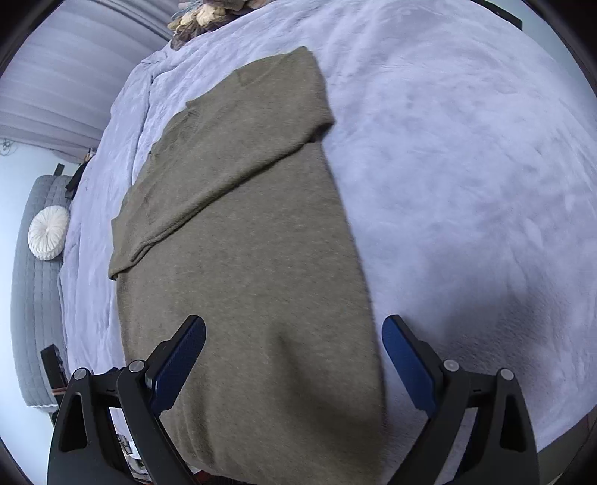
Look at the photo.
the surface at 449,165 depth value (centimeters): 11.4
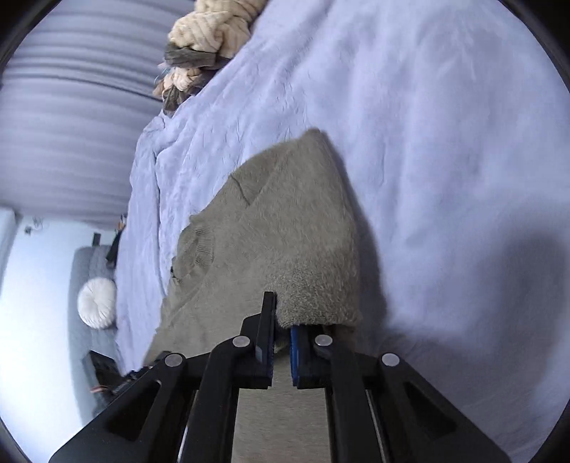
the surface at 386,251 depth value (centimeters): 11.2
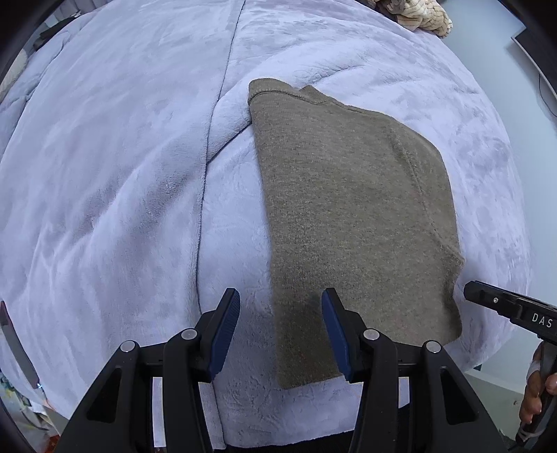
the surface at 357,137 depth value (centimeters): 19.9
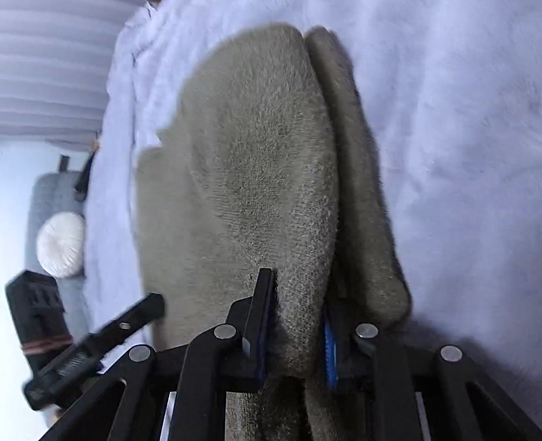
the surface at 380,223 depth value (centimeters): 9.9
